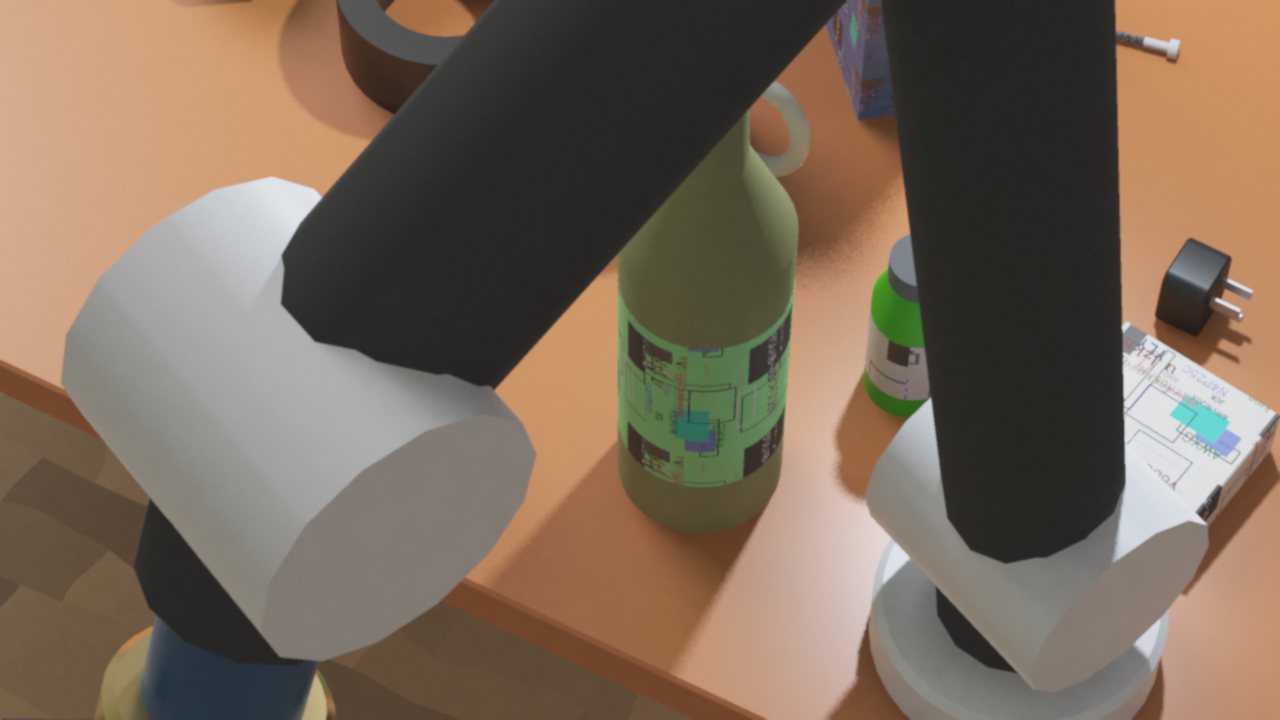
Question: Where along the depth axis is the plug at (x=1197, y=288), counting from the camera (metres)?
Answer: 1.67

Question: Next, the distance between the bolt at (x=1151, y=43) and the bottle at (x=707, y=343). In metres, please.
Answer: 0.39

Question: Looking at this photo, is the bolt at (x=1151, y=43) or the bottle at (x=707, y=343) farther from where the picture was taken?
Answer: bolt

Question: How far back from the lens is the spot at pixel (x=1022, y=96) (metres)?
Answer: 1.15

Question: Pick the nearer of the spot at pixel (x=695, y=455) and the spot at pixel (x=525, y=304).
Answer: spot at pixel (x=525, y=304)

